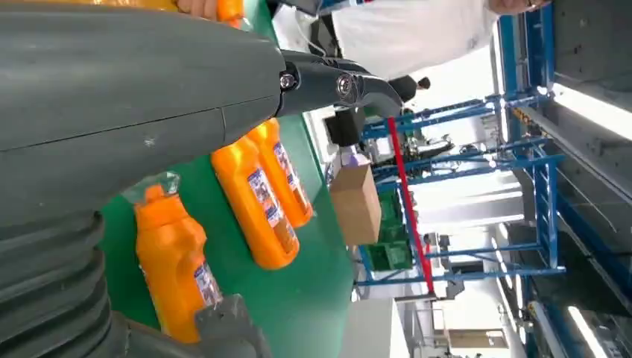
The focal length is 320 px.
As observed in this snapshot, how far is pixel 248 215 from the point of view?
0.49m

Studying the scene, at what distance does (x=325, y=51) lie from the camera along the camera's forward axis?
111.1cm

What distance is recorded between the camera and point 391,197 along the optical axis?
8.472 feet

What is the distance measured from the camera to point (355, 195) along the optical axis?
955mm

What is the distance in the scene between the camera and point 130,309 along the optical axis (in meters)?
0.33

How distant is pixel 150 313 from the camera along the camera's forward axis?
34.6 cm

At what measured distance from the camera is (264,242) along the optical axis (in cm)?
51.0
